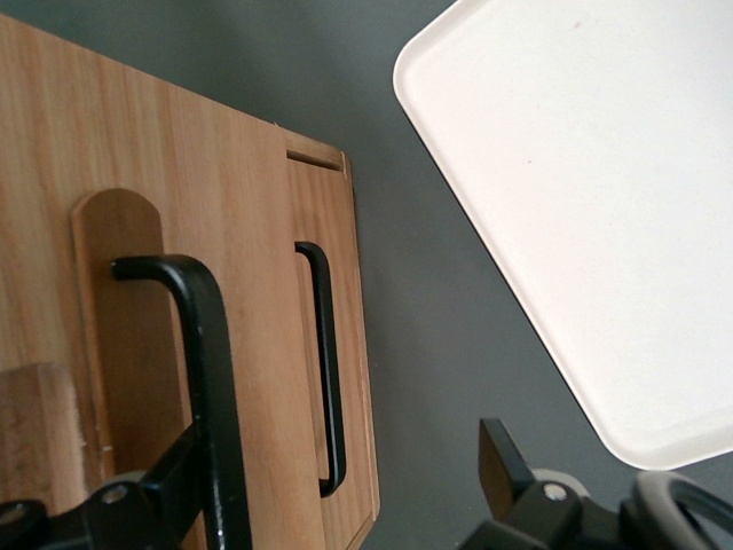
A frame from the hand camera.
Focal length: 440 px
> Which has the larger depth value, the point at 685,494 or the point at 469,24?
point at 469,24
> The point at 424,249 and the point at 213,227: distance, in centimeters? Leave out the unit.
22.1
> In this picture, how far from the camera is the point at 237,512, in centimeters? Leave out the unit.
12.6
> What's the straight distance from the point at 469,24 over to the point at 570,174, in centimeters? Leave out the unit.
14.5
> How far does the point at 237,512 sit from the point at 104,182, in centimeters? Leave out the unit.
11.8
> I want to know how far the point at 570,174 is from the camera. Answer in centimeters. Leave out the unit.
33.4
